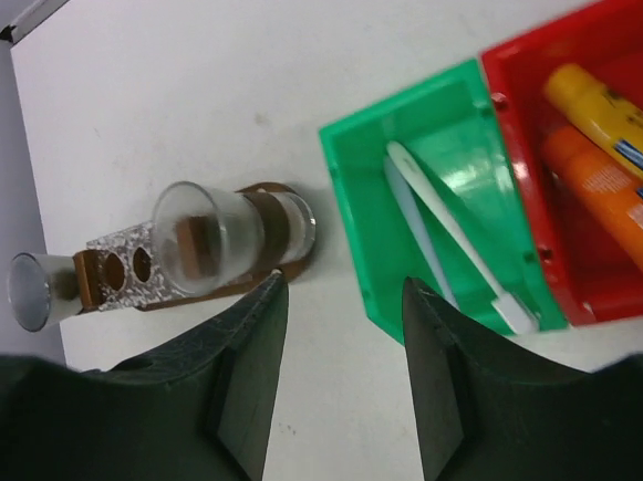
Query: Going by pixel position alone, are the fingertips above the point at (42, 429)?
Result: yes
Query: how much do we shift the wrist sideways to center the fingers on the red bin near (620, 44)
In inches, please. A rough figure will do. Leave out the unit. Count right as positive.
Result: 6
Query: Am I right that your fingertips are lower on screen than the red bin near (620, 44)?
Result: yes
